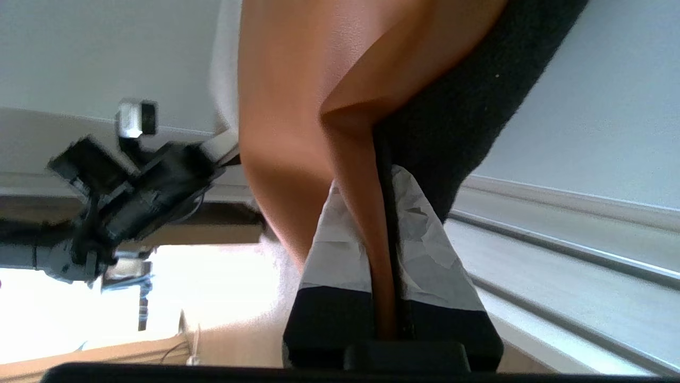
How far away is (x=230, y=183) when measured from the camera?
607 millimetres

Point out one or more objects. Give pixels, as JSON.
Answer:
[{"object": "black backing", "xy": [467, 106]}]

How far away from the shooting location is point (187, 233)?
838 millimetres

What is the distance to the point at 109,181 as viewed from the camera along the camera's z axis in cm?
39.9
